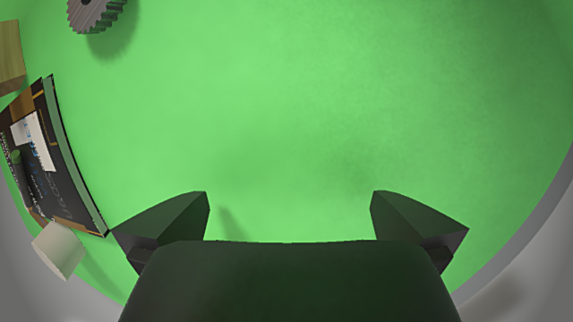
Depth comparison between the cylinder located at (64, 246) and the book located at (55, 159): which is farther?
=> the cylinder
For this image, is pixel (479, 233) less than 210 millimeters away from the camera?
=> yes
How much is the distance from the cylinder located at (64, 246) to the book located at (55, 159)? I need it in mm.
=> approx. 121 millimeters
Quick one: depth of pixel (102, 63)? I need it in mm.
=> approx. 74 millimeters
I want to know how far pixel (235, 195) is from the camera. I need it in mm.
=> approx. 106 millimeters
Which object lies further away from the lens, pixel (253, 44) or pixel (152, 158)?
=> pixel (152, 158)
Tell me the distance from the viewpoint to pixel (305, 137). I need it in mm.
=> approx. 91 millimeters
